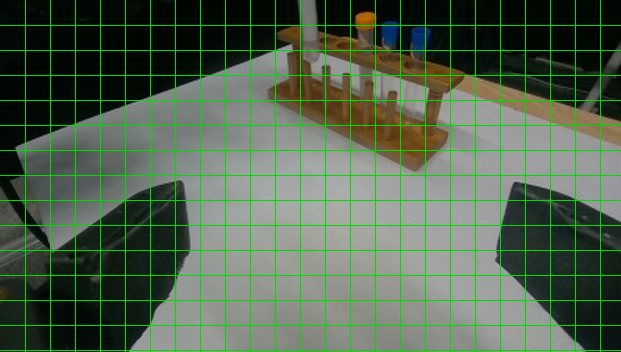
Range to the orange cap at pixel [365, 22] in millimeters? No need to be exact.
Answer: Approximately 325 millimetres
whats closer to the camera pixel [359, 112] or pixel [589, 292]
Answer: Pixel [589, 292]
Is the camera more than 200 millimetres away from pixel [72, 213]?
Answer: Yes
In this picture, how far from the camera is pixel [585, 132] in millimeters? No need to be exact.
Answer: Approximately 399 millimetres
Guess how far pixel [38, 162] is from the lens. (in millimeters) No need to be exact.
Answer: Approximately 378 millimetres
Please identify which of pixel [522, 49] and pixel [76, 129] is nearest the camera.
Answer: Pixel [76, 129]
